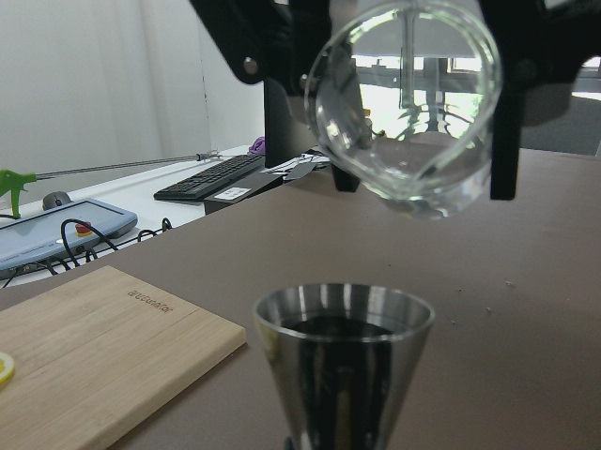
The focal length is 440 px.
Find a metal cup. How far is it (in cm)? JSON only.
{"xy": [342, 361], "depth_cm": 10.3}
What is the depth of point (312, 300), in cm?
13.2
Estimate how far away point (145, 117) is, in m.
2.48
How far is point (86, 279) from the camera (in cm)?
52.4
